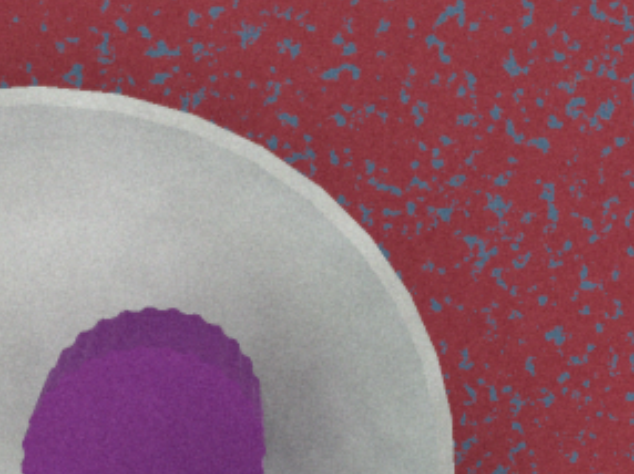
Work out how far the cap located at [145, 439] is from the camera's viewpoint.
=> 9.1 in
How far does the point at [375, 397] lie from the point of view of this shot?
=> 9.4 in
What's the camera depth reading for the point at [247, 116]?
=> 9.6 in
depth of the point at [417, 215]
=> 9.9 in
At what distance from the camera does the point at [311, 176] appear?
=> 9.8 in
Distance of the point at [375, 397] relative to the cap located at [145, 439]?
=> 1.8 in
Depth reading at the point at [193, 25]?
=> 9.4 in
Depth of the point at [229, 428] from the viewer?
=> 9.1 in
